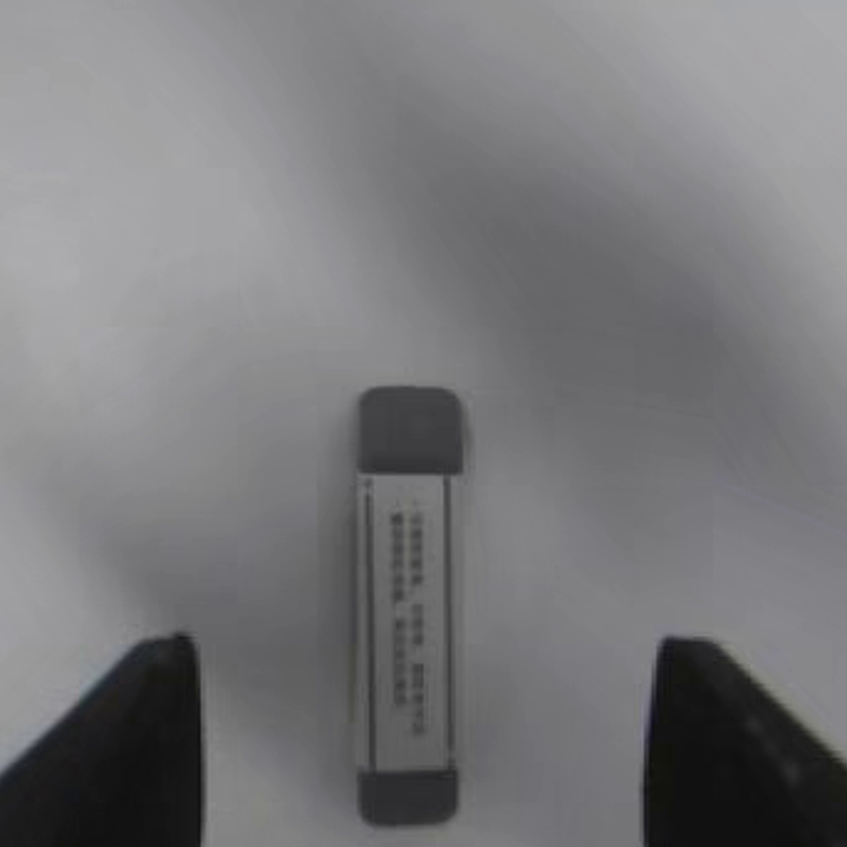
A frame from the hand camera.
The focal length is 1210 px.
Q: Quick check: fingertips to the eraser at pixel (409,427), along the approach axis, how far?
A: 3.2 inches
